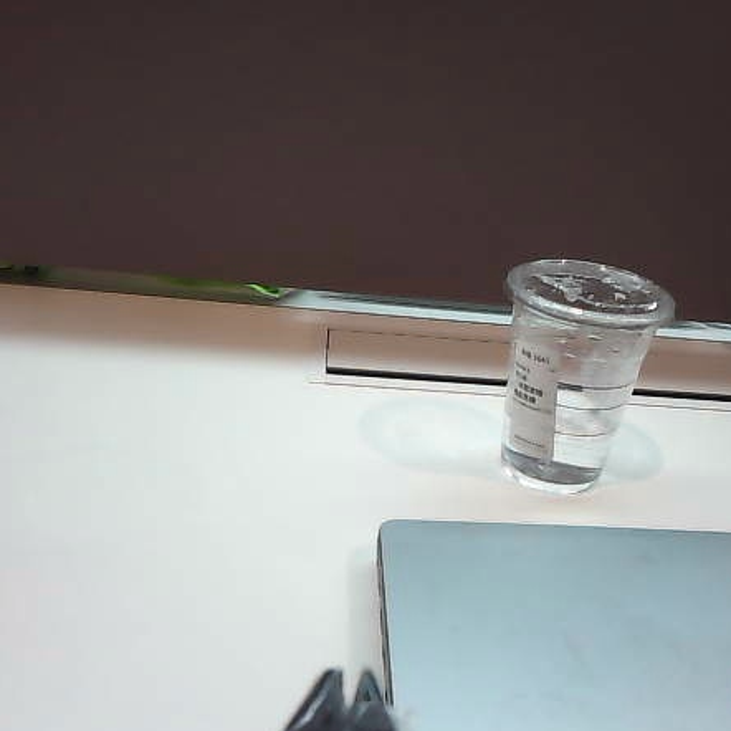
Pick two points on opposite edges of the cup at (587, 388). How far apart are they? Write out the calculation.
Actual size ~ 13.6 cm
Opposite edges: (584, 487), (591, 263)
Apparent size = sqrt((591 - 584)**2 + (487 - 263)**2) = 224 px
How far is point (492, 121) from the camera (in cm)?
61.1
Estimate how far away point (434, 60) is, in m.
0.585
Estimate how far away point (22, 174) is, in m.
0.611
